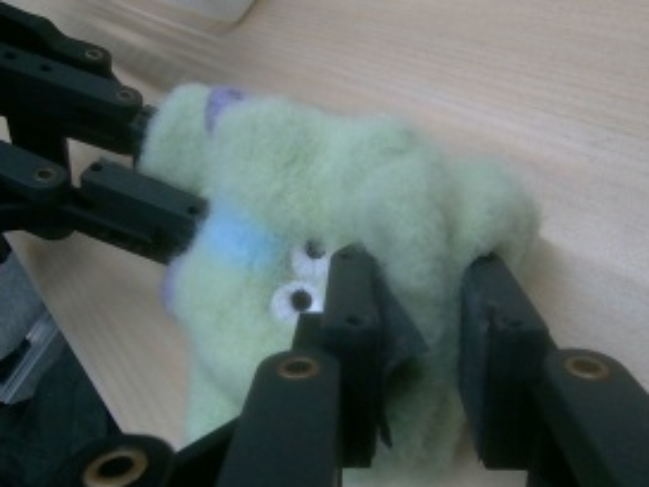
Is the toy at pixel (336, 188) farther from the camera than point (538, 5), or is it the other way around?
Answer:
point (538, 5)
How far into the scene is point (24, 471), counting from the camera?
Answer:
32.2 centimeters
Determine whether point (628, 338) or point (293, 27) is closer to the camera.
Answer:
point (628, 338)
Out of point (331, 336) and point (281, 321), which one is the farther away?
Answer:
point (281, 321)
